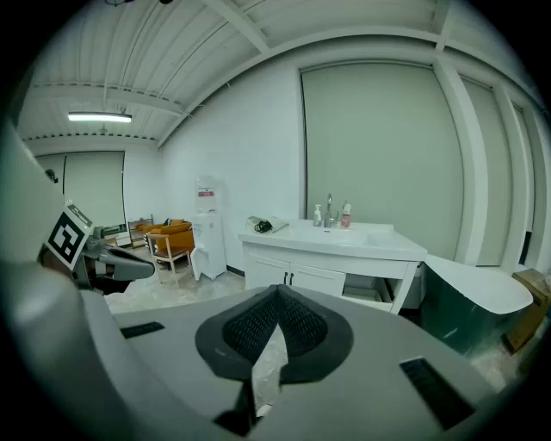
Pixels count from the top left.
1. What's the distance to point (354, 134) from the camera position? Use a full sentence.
The camera is separated from point (354, 134) by 0.95 meters.
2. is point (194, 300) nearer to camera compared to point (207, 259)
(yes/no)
Yes.
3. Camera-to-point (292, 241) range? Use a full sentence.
From the viewpoint of this photo, point (292, 241) is 0.65 meters away.
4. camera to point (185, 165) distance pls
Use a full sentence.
Looking through the camera, point (185, 165) is about 2.10 meters away.
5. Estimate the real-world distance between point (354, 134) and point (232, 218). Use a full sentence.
Point (232, 218) lies at a distance from point (354, 134) of about 1.59 meters.
